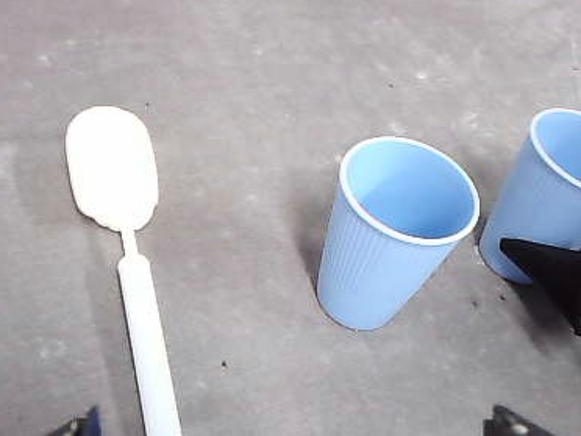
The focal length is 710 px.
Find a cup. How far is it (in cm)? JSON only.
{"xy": [405, 203], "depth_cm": 44.8}
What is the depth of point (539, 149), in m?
0.437
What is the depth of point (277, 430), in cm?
41.0
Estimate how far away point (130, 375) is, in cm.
41.1
